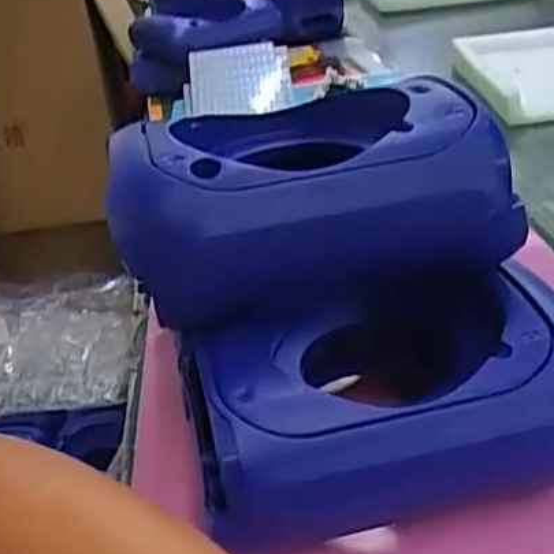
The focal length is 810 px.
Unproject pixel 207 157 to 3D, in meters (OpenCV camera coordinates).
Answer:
(-0.039, -0.066, 0.459)

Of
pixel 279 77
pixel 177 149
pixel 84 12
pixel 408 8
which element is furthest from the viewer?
pixel 408 8

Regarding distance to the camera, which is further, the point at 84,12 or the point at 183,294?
the point at 84,12

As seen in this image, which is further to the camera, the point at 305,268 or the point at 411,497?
the point at 305,268

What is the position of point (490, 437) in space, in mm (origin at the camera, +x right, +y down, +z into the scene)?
(113, 85, 423)

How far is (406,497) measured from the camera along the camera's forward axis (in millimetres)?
432

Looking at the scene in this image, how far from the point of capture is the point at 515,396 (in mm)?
429

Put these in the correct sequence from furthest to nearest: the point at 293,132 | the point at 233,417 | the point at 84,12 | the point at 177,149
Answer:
1. the point at 84,12
2. the point at 293,132
3. the point at 177,149
4. the point at 233,417

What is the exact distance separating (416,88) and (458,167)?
0.097 meters

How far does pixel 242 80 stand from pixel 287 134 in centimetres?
87.9

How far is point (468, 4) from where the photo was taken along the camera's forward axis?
8.206 ft

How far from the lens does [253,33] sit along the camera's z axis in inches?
65.65

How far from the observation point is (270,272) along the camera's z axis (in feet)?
1.543

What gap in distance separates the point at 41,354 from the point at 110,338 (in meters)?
0.145

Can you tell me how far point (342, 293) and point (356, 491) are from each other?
13.3 centimetres

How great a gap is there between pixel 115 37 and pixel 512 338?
1.732 m

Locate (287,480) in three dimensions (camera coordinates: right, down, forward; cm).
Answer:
(0.6, 10.6, 41.8)

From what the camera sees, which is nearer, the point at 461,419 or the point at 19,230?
the point at 461,419

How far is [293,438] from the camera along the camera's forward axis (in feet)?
1.345

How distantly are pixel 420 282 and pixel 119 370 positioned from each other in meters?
1.133

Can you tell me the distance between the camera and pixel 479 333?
1.830 ft

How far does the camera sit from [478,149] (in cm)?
45.9

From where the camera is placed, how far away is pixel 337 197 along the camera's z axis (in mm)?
436
